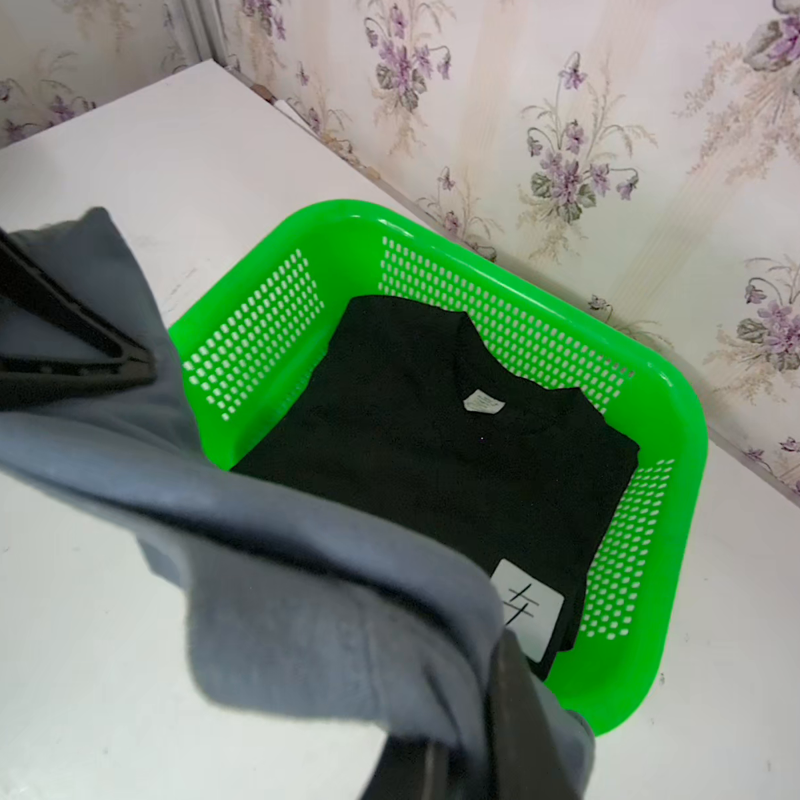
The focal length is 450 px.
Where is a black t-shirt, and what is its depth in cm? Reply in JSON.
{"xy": [440, 451], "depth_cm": 38.3}
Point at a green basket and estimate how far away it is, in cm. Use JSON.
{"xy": [669, 430], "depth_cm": 35.6}
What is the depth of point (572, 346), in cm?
38.2
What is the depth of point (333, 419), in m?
0.378
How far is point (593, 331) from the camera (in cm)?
36.8
